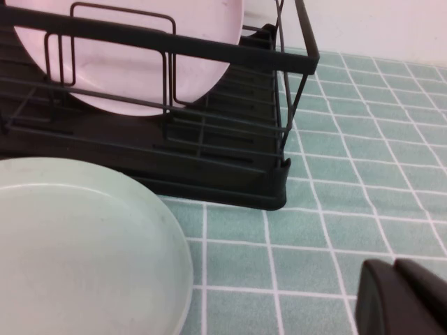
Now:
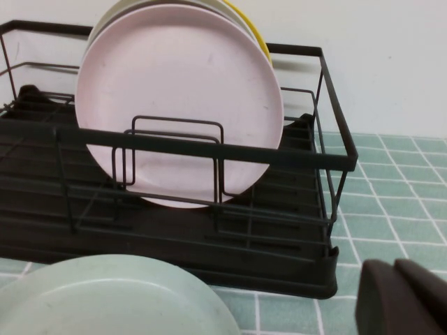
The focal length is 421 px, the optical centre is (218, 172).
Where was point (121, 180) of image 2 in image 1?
[58, 78]
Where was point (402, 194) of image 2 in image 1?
[358, 113]
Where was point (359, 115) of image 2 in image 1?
[323, 30]
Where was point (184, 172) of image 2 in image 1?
[132, 74]
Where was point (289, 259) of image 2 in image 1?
[240, 171]
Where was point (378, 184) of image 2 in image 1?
[335, 103]
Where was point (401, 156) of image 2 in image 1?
[361, 76]
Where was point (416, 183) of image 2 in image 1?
[373, 104]
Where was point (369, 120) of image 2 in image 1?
[333, 36]
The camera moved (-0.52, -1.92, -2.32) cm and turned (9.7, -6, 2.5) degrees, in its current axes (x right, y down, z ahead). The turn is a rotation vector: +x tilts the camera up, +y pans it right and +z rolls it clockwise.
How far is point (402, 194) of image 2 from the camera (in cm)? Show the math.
Match in image 1: (358, 113)
Lens distortion: small
Without the rotation = (358, 113) rotated by (-9.7, 6, -2.5) degrees = (406, 177)
Disparity in y = 177 - 194 = -17 px
Pixels from centre = 177 - 172 = 5 px
Depth = (focal length * move down - pixels from centre * move ahead) / disparity = (421 * (-1.92) - 5 * (-2.32)) / (-17) = (-808.32 - (-11.6)) / (-17) = -796.72 / (-17) = 46.9 cm
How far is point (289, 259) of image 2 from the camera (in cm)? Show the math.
Match in image 1: (240, 171)
Lens distortion: small
Without the rotation = (240, 171) rotated by (-9.7, 6, -2.5) degrees = (287, 241)
Disparity in y = 241 - 259 = -18 px
Pixels from centre = 241 - 172 = 69 px
Depth = (focal length * move down - pixels from centre * move ahead) / disparity = (421 * (-1.92) - 69 * (-2.32)) / (-18) = (-808.32 - (-160.08)) / (-18) = -648.24 / (-18) = 36.0 cm
